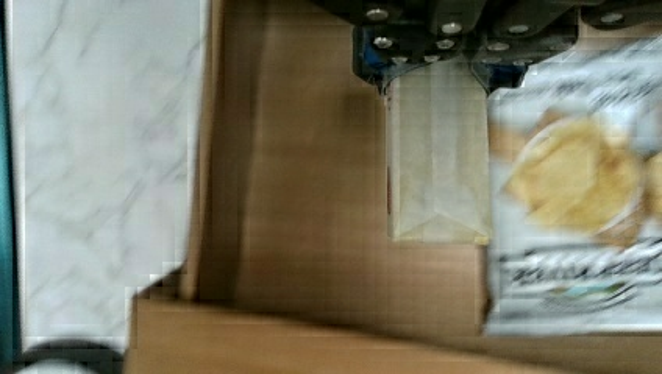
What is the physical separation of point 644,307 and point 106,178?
0.416 meters

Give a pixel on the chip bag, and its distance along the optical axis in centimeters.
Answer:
(576,194), 29.2 centimeters

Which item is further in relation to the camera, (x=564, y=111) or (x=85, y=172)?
(x=85, y=172)

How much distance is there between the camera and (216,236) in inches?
12.60

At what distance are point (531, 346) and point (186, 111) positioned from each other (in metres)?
0.320

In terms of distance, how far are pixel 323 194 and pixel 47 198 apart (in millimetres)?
253

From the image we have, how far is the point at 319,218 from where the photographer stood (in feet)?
1.187

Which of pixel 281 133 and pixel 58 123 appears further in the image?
pixel 58 123

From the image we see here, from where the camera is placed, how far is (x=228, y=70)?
0.949ft

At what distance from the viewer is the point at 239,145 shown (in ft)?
1.090

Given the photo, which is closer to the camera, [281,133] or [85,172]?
[281,133]

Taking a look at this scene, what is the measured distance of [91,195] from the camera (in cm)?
41.9

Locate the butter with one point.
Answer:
(436, 156)

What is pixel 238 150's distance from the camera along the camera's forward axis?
0.329 metres

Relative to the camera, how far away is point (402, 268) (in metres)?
0.358

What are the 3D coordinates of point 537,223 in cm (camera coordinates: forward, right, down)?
(30.6, 12.6, 2.6)

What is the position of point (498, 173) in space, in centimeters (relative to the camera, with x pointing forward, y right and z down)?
(31.0, 10.3, -0.5)

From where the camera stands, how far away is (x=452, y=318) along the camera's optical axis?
0.357 meters

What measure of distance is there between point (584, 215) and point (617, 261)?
3.6 centimetres
